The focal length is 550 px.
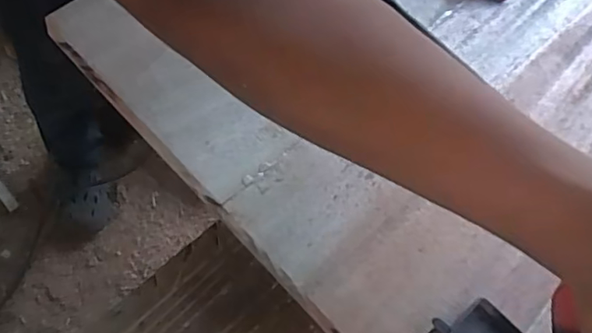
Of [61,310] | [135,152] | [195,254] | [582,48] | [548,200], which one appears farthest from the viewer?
[135,152]

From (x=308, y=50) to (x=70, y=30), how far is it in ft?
0.950

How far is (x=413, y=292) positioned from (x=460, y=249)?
58mm

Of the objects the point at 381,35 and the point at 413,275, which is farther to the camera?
the point at 413,275

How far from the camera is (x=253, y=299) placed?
18.75 inches

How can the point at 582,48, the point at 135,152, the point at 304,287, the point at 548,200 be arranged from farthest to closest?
the point at 135,152 → the point at 582,48 → the point at 304,287 → the point at 548,200

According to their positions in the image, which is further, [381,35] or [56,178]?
[56,178]

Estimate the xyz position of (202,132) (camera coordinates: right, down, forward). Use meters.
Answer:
(-0.080, -0.029, 0.464)

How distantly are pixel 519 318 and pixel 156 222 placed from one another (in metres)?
0.898

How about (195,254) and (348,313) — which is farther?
(195,254)

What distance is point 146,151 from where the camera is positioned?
128.2cm

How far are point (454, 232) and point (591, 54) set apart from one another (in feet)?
0.888

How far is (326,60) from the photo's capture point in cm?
27.4

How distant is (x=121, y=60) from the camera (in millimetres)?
467

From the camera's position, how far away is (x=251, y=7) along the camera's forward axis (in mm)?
266

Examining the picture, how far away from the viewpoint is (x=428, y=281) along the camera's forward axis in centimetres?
46.6

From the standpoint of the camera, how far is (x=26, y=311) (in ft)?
3.594

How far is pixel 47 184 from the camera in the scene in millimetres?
1196

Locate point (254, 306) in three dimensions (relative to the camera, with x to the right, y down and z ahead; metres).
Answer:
(-0.037, 0.119, 0.474)

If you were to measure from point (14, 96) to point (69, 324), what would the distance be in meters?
0.576

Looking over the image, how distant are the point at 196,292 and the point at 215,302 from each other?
18 millimetres

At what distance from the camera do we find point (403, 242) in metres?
0.475

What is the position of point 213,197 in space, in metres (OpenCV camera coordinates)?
(-0.068, 0.025, 0.444)
